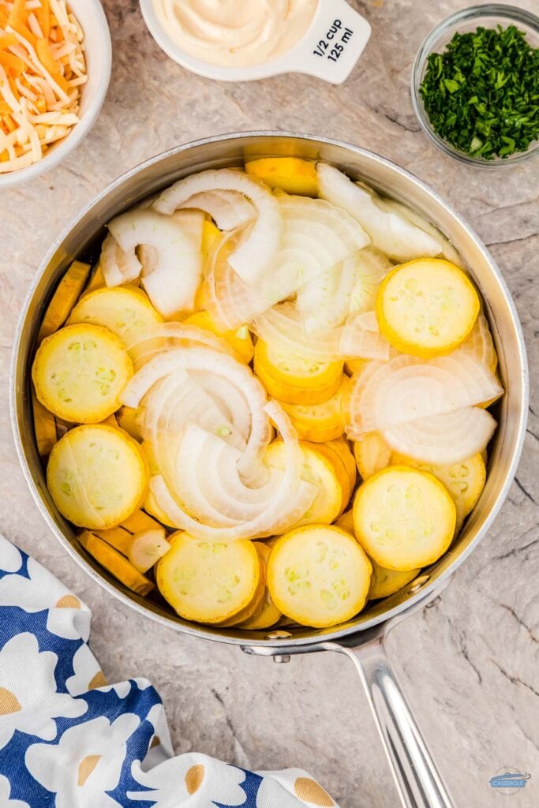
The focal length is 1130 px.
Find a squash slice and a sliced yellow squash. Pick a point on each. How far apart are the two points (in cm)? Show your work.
Squash slice: pixel (318, 575), depth: about 49.3 cm
Sliced yellow squash: pixel (208, 577), depth: about 49.8 cm
Difference in the image plane: about 4.8 cm
Depth difference = 49.8 - 49.3 = 0.5 cm
Distance = sqrt(difference in the image plane^2 + depth difference^2) = sqrt(4.8^2 + 0.5^2) = 4.8 cm
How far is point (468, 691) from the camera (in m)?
0.540
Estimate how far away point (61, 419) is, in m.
0.507
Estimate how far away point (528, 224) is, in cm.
52.5
